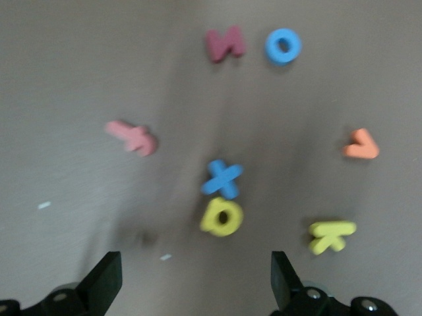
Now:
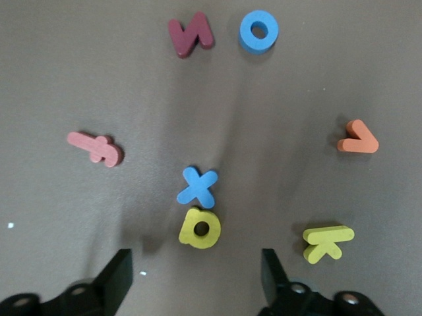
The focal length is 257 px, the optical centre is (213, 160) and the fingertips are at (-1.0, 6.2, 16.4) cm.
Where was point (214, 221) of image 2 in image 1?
[234, 211]
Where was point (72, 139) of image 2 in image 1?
[109, 129]
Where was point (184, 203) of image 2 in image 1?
[210, 192]
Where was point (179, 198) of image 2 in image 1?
[205, 188]
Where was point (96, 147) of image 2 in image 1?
[131, 138]
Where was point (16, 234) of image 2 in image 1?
[45, 214]
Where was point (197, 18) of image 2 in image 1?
[232, 30]
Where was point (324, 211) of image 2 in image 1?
[330, 207]
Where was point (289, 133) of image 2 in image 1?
[303, 137]
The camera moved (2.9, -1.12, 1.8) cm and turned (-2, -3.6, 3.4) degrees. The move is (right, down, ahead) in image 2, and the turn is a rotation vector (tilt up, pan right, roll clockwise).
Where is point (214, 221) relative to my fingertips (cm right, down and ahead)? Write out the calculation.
Same point in image 1: (234, 211)
Lens distortion: small
With the camera's turn undone = (234, 211) rotated by (2, 3.6, -3.4) degrees = (253, 200)
Shift in x = 253 - 214 = 39 px
Pixels from centre = 253 - 213 = 40 px
Depth = (focal length · move right - pixels from centre · move ahead) / shift = (257 · 2.9 - 40 · 1.8) / 39 = (745.3 - 72) / 39 = 673.3 / 39 = 17.3 cm
Right of the camera = (x - centre x) · depth / focal length = (214 - 213) · 17.3 / 257 = 0.1 cm
Down from the camera = (y - centre y) · depth / focal length = (221 - 160) · 17.3 / 257 = 4.1 cm
From the fingertips = (right, down, depth) - fingertips = (0.1, 4.1, 17.3) - (-1.0, 6.2, 16.4) = (1.1, -2.1, 0.9) cm
Would closing now pinch that exact spot? no
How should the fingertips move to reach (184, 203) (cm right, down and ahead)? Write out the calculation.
Same point in image 1: (210, 192)
Lens distortion: small
With the camera's turn undone = (210, 192) rotated by (2, 3.6, -3.4) degrees = (228, 183)
Shift in x = 228 - 184 = 44 px
Pixels from centre = 228 - 213 = 15 px
Depth = (focal length · move right - pixels from centre · move ahead) / shift = (257 · 2.9 - 15 · 1.8) / 44 = (745.3 - 27) / 44 = 718.3 / 44 = 16.3 cm
Right of the camera = (x - centre x) · depth / focal length = (184 - 213) · 16.3 / 257 = -1.8 cm
Down from the camera = (y - centre y) · depth / focal length = (203 - 160) · 16.3 / 257 = 2.7 cm
From the fingertips = (right, down, depth) - fingertips = (-1.8, 2.7, 16.3) - (-1.0, 6.2, 16.4) = (-0.8, -3.5, -0.1) cm
Would closing now pinch that exact spot? no
